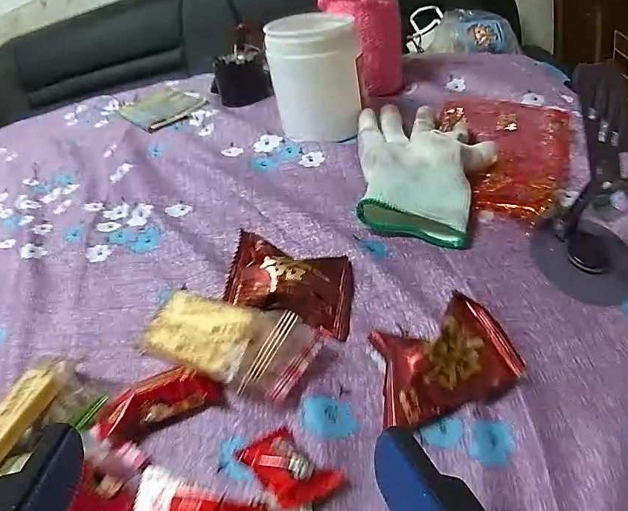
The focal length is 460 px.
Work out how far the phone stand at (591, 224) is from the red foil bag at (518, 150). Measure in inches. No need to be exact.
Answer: The distance is about 3 in.
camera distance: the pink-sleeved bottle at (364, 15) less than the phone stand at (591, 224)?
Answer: No
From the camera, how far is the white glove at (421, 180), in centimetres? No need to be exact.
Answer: It's roughly 30 cm from the lens.
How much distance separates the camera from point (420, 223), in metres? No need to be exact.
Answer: Approximately 0.28 m.
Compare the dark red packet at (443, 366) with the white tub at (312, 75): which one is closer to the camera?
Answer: Going with the dark red packet.
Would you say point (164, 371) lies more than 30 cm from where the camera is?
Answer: No
